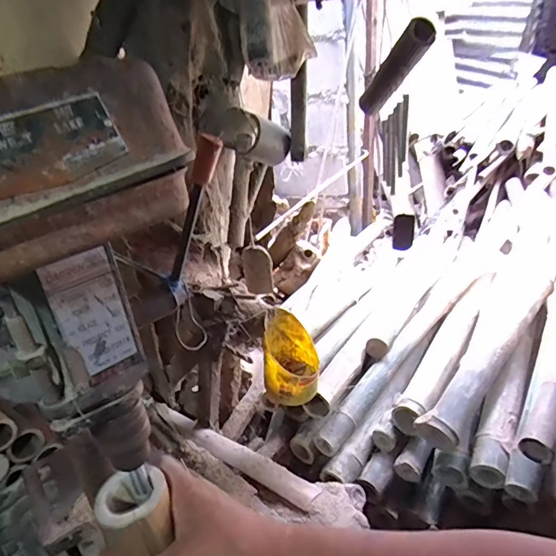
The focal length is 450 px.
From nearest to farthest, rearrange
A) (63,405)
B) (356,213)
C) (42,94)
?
(42,94), (63,405), (356,213)

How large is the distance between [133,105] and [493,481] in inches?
31.06

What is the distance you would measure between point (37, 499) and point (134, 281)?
1.199 ft

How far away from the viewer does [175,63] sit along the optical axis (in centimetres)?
70.0

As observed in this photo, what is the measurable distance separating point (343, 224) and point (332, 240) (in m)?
0.08

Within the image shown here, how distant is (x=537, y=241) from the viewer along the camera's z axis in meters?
1.29

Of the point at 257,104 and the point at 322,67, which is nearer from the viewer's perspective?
the point at 257,104

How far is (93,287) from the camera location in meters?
0.28

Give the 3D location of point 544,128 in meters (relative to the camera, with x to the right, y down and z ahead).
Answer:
(1.196, -0.668, 2.015)

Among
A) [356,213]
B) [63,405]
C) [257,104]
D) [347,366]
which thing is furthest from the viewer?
[356,213]

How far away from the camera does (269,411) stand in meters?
0.92

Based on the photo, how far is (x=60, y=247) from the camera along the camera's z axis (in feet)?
0.74

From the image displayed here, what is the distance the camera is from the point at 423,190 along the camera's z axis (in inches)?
88.03

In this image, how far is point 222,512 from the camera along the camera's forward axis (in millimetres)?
352

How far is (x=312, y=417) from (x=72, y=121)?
2.436ft

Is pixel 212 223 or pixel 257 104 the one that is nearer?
pixel 212 223

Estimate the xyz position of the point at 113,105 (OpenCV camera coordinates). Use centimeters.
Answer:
(-8.2, -8.6, 22.4)

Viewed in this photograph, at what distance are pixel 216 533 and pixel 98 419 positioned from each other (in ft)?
0.42

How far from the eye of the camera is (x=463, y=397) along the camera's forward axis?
0.78 m

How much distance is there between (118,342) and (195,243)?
531mm

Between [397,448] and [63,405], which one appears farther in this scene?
[397,448]

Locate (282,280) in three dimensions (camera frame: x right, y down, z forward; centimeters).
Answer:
(1.5, 0.8, 148.8)

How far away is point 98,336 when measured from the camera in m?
0.29
